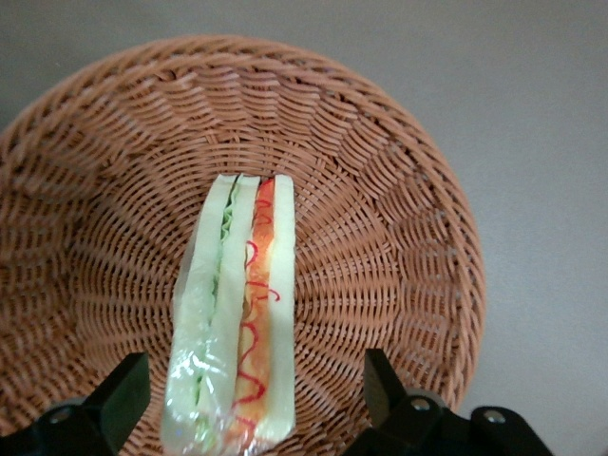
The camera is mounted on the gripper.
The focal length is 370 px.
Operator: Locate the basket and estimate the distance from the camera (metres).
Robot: (380, 190), 0.231 metres
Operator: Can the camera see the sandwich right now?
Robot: yes
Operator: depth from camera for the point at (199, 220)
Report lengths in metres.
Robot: 0.190 metres
